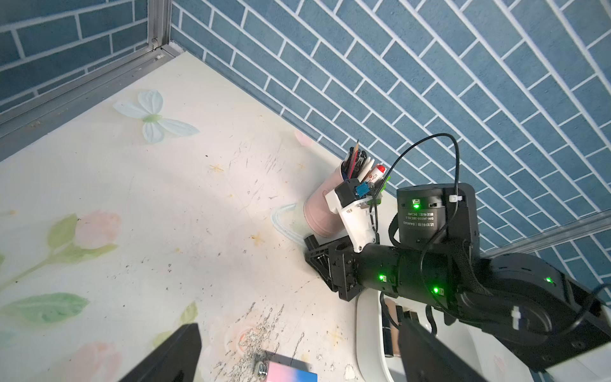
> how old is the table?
can't tell from the photo
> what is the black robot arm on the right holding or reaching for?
a pinkish cup of pens
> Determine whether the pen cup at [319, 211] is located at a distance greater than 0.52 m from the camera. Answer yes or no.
no
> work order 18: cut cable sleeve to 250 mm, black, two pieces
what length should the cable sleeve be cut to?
the cable sleeve should be cut to 250 mm.
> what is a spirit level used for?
it's used to check whether a surface is perfectly horizontal or vertical.
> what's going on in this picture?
a black robot arm is reaching toward a pinkish cup of pens on a white, flower-patterned table in front of a blue brick-patterned wall.
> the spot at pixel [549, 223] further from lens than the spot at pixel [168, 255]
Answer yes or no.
yes
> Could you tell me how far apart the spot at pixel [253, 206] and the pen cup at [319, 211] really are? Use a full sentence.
The pen cup at [319, 211] lies at a distance from the spot at pixel [253, 206] of about 0.117 m.
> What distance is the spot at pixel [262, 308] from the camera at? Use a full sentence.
In this image, the depth of the spot at pixel [262, 308] is roughly 0.294 m.
